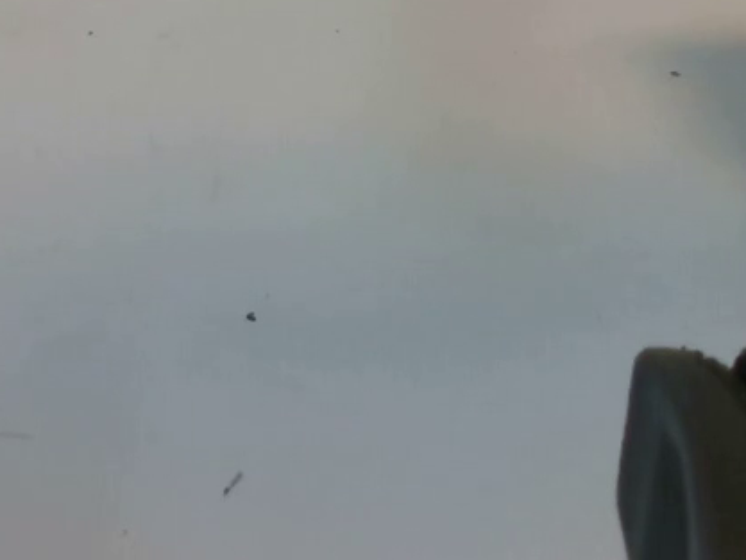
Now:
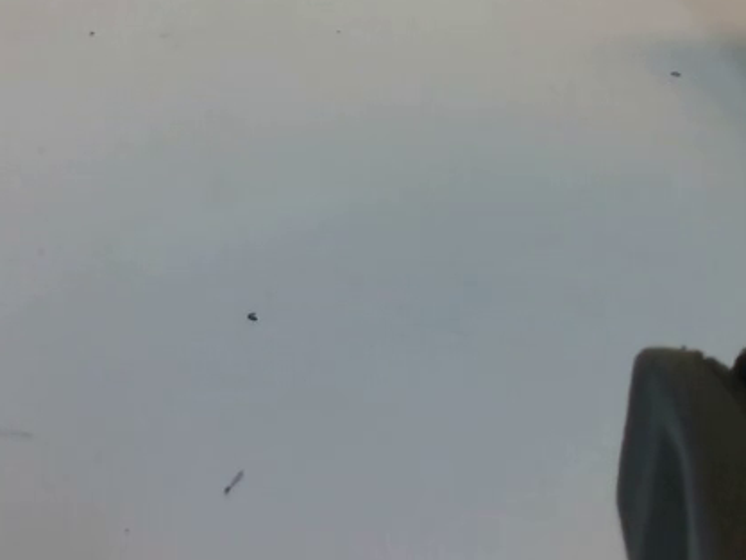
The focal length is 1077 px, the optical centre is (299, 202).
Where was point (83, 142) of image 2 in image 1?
[79, 142]
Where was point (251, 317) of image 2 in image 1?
[249, 317]
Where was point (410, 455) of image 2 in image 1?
[409, 455]
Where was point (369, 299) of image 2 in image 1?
[367, 299]
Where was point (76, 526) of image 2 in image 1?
[73, 528]
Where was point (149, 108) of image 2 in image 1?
[146, 108]
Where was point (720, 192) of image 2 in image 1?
[718, 191]
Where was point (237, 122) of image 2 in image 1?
[234, 122]
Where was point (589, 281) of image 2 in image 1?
[588, 281]
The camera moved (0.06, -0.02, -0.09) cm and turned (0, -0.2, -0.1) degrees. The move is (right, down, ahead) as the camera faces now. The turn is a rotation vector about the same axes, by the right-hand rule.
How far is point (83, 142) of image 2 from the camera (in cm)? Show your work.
Same point in image 1: (79, 142)
Lens distortion: small
Without the rotation = (79, 142) rotated by (0, 0.2, 0.1) degrees = (83, 142)
Shift in x = 83 - 83 = 0 px, too small to triangulate
Depth ~ 35.3 cm
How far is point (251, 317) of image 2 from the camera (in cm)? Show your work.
Same point in image 1: (249, 317)
Lens distortion: small
Without the rotation = (249, 317) rotated by (0, 0.2, 0.1) degrees = (253, 317)
Shift in x = 253 - 251 = 2 px, too small to triangulate
Depth ~ 29.3 cm
